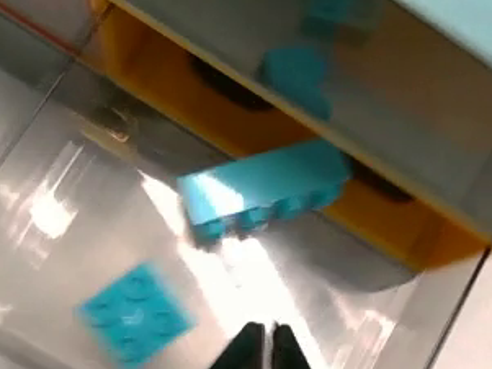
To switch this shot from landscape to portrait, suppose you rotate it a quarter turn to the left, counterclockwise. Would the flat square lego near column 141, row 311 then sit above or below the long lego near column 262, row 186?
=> below
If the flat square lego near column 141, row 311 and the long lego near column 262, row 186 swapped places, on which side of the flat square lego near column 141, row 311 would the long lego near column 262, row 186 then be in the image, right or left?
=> left
